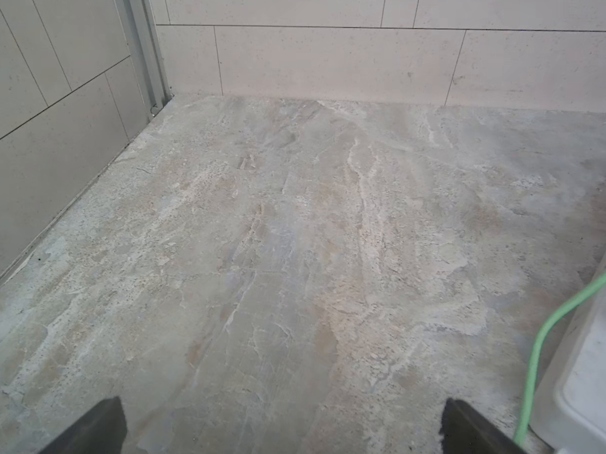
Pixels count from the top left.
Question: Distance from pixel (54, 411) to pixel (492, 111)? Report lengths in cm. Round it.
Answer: Just about 48 cm.

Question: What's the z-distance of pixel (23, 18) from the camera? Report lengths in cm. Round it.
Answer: I'd estimate 28 cm.

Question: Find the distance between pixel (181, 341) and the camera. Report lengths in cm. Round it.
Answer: Maybe 19 cm.

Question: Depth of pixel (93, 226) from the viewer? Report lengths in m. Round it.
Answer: Its depth is about 0.26 m.

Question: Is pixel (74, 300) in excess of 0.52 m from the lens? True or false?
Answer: false

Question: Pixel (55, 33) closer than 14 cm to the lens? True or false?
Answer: false

